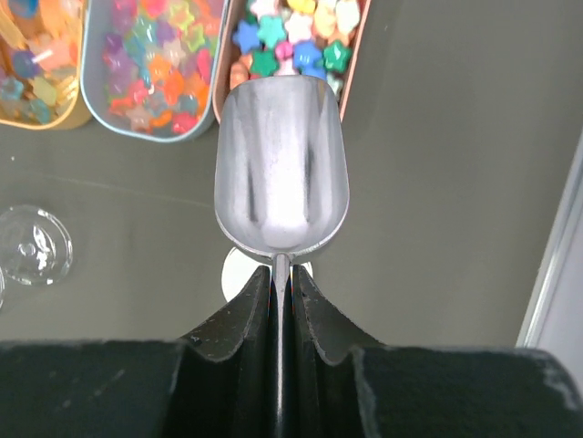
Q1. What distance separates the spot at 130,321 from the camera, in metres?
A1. Approx. 0.356 metres.

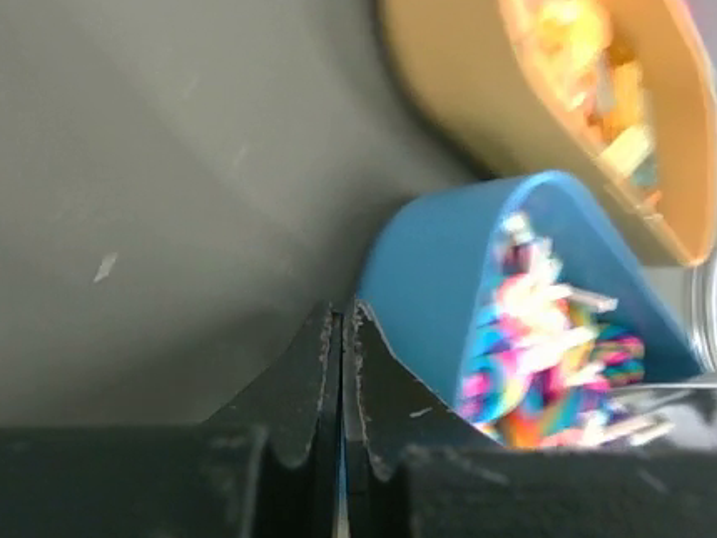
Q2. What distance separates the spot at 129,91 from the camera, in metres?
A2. Approx. 0.122 metres.

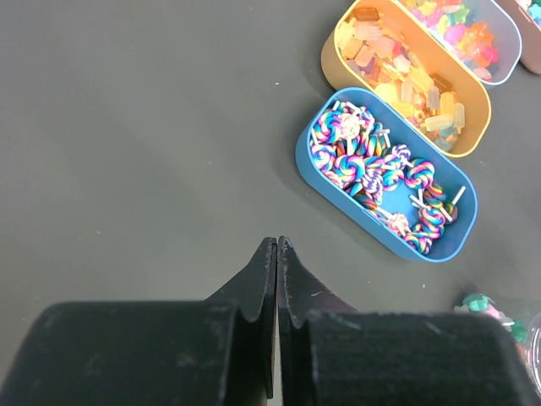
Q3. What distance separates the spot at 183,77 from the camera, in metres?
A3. Approx. 0.310 metres.

